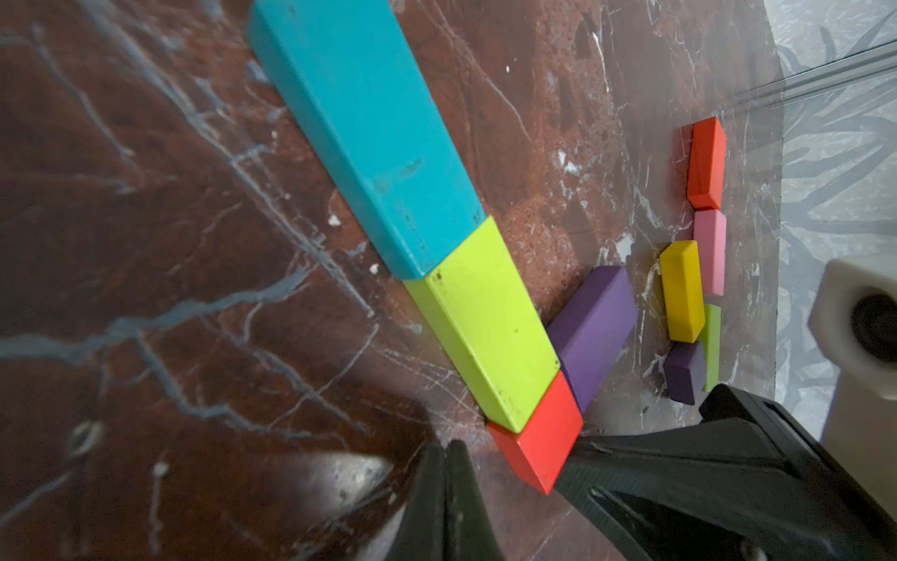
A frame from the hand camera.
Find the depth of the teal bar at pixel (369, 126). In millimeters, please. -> It's 70 millimeters away.
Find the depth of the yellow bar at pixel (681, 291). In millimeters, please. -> It's 204 millimeters away.
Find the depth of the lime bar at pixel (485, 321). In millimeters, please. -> It's 91 millimeters away.
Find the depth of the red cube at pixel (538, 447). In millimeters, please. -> It's 107 millimeters away.
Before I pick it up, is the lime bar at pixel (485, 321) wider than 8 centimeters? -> no
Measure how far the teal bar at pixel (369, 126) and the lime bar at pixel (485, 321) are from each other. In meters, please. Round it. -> About 0.06 meters.
